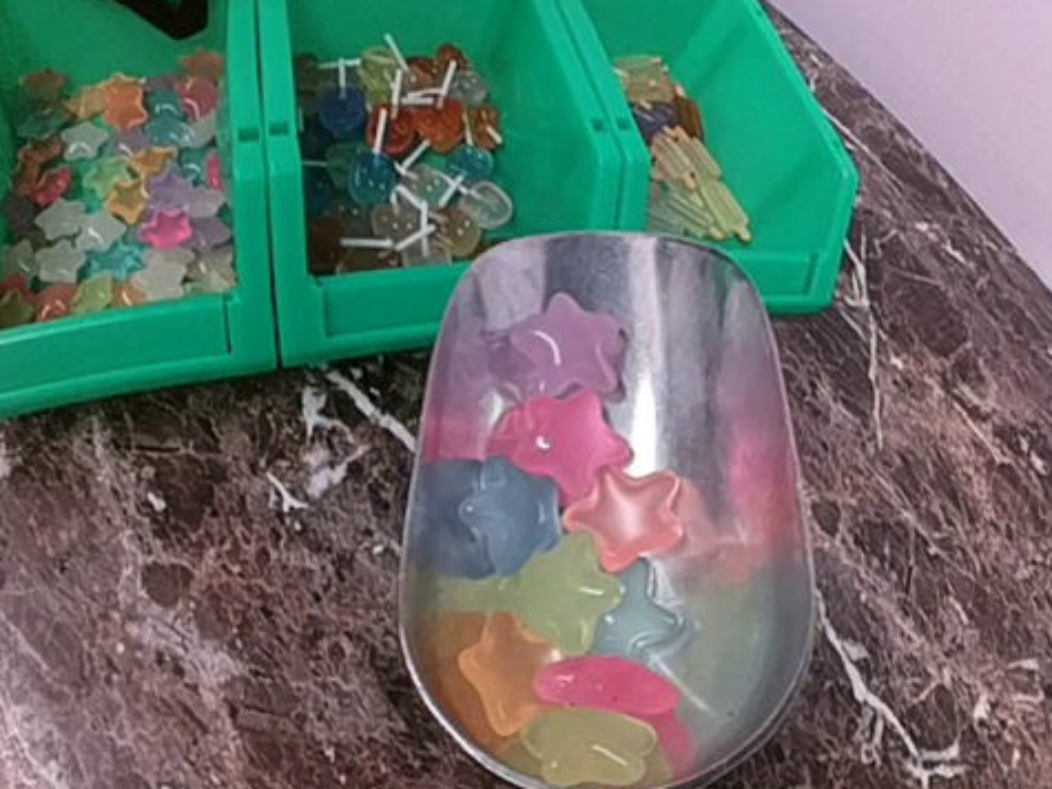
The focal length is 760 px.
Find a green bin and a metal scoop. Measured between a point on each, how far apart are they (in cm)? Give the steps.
Green bin: pixel (23, 21), depth ≈ 21.4 cm
Metal scoop: pixel (696, 404), depth ≈ 11.6 cm
Offset across the image ≈ 30.3 cm
Depth offset = 21.4 - 11.6 = 9.8 cm
Straight-line distance = √(offset across the image² + depth offset²) = √(30.3² + 9.8²) = 31.8 cm
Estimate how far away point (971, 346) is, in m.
0.417
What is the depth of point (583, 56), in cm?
26.6
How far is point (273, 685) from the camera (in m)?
0.213
